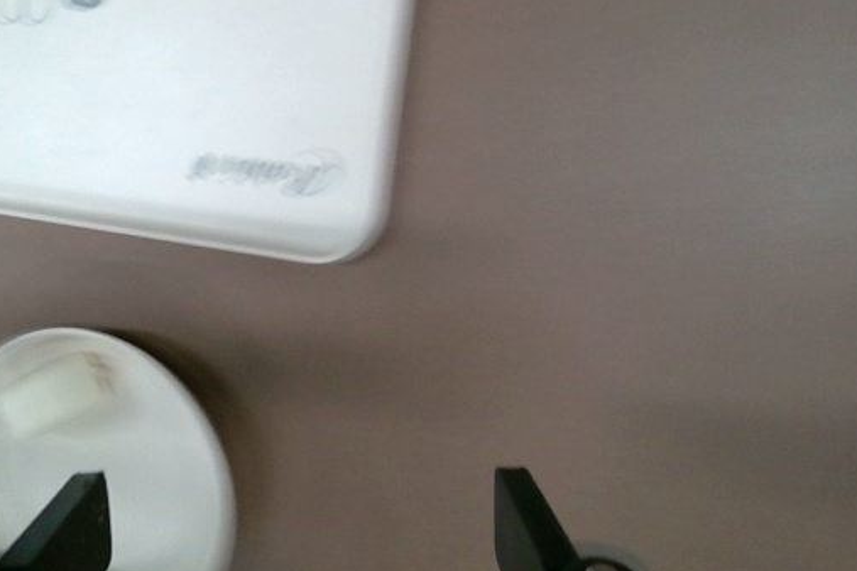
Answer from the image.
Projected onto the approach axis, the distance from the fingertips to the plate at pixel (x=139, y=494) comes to 22.8 cm.
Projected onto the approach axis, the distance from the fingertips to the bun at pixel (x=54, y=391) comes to 21.7 cm.
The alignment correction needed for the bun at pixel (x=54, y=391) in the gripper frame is 15.9 cm left and 5.3 cm down.
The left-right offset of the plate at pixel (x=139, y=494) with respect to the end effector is 11.5 cm left.
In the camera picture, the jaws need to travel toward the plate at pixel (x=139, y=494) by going down.
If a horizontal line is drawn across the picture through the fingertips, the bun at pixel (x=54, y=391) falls above it.
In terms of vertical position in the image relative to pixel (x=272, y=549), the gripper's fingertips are further up.
